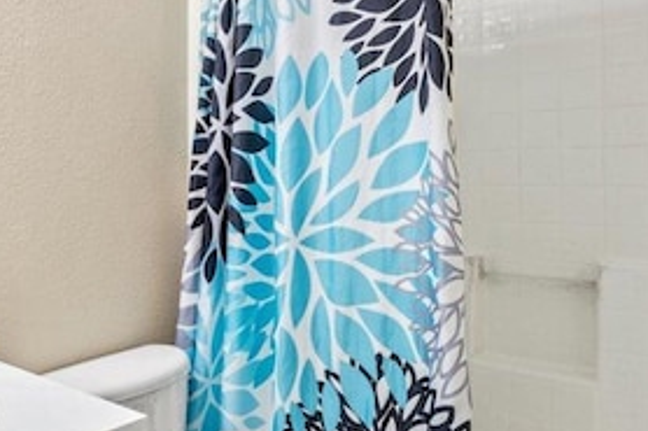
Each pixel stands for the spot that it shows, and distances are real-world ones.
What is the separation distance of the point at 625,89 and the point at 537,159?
306mm

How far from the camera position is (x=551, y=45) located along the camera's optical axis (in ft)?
7.70

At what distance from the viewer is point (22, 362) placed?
5.16 ft

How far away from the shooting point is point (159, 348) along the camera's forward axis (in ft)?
6.04

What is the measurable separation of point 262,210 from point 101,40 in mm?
605

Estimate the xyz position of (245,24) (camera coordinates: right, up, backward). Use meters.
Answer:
(-0.21, 0.50, -1.84)

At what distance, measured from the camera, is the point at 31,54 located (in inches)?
61.2

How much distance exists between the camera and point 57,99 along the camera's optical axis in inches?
63.8

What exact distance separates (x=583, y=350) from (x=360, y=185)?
103cm

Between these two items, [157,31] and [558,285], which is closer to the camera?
[157,31]

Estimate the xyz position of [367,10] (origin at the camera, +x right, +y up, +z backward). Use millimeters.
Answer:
(91, 478, -1687)

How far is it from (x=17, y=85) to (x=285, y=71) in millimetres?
658

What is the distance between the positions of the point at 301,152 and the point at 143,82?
48 cm

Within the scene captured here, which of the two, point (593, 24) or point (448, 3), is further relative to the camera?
point (593, 24)

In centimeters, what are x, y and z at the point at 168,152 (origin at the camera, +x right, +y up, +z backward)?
(-44, 18, -197)

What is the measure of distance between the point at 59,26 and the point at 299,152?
0.67 meters

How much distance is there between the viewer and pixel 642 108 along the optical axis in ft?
7.37

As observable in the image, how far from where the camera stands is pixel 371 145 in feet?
5.52

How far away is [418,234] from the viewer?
164 centimetres

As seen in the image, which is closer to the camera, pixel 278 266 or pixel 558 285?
pixel 278 266

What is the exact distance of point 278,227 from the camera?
1.80 m
